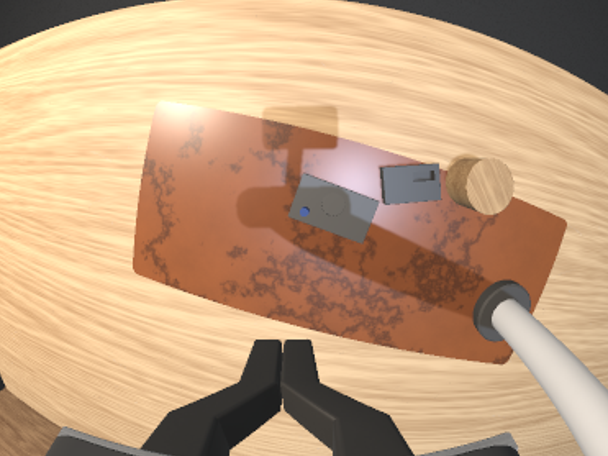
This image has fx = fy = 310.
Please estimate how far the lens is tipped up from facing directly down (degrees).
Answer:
13 deg
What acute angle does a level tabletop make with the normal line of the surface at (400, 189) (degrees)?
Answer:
90 deg
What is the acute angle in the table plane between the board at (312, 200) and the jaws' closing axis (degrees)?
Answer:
21 deg
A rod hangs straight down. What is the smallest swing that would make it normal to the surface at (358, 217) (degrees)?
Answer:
0 deg
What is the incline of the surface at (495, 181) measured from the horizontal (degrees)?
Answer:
0 deg
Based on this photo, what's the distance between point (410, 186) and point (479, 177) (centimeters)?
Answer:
8 centimeters
